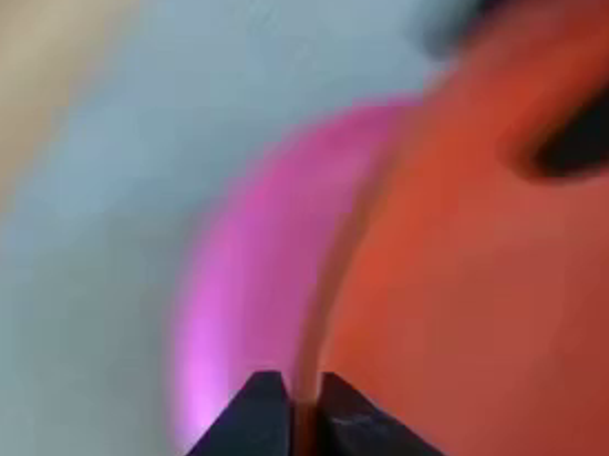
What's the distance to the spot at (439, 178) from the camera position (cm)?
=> 11.3 cm
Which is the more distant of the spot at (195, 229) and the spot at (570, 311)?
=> The spot at (195, 229)
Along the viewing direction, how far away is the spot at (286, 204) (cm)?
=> 26.5 cm
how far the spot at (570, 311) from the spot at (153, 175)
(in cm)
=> 17.6 cm
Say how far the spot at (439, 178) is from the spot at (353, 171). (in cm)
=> 16.5 cm
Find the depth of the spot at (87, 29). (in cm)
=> 27.6 cm
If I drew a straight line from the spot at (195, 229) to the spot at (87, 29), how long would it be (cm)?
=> 8.8 cm
